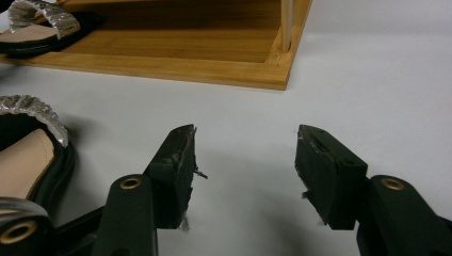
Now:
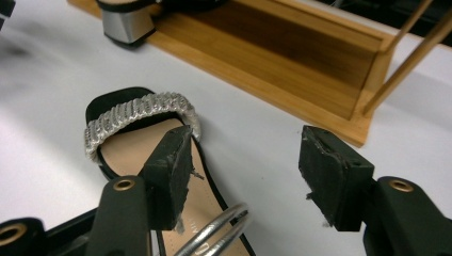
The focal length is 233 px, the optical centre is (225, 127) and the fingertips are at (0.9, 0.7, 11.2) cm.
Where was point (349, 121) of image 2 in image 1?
[263, 63]
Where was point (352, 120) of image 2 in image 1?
[267, 60]
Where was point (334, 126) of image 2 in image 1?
[244, 73]
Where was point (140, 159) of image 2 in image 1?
out of view
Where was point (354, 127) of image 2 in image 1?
[270, 67]
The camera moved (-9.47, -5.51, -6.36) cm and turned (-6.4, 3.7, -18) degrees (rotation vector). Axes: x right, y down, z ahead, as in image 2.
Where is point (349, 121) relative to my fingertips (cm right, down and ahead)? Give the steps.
In image 1: (263, 63)
Lens distortion: small
With the camera's turn undone = (263, 63) rotated by (6.4, -3.7, 18) degrees = (271, 48)
Disparity in x = 271 − 349 = -78 px
Pixels from centre = 271 − 225 = 46 px
Depth = (focal length × move right − pixels from centre × move ahead) / disparity = (233 × (-9.47) − 46 × (-6.36)) / (-78) = (-2206.51 − (-292.56)) / (-78) = -1913.95 / (-78) = 24.5 cm
Right of the camera = (x − centre x) × depth / focal length = (349 − 225) × 24.5 / 233 = 13.0 cm
Down from the camera = (y − centre y) × depth / focal length = (121 − 127) × 24.5 / 233 = -0.6 cm
From the fingertips = (right, down, depth) − fingertips = (13.0, -0.6, 24.5) − (0.9, 0.7, 11.2) = (12.1, -1.3, 13.3) cm
Is that point where the fingertips would close? no
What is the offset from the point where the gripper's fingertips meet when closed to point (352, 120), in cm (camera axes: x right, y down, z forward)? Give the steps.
In image 1: (267, 60)
Lens distortion: small
With the camera's turn undone = (267, 60) rotated by (6.4, -3.7, 18) degrees = (276, 47)
Disparity in x = 276 − 352 = -76 px
Pixels from centre = 276 − 225 = 51 px
Depth = (focal length × move right − pixels from centre × move ahead) / disparity = (233 × (-9.47) − 51 × (-6.36)) / (-76) = (-2206.51 − (-324.36)) / (-76) = -1882.15 / (-76) = 24.8 cm
Right of the camera = (x − centre x) × depth / focal length = (352 − 225) × 24.8 / 233 = 13.5 cm
Down from the camera = (y − centre y) × depth / focal length = (120 − 127) × 24.8 / 233 = -0.7 cm
From the fingertips = (right, down, depth) − fingertips = (13.5, -0.7, 24.8) − (0.9, 0.7, 11.2) = (12.6, -1.4, 13.6) cm
Is that point where the fingertips would close? no
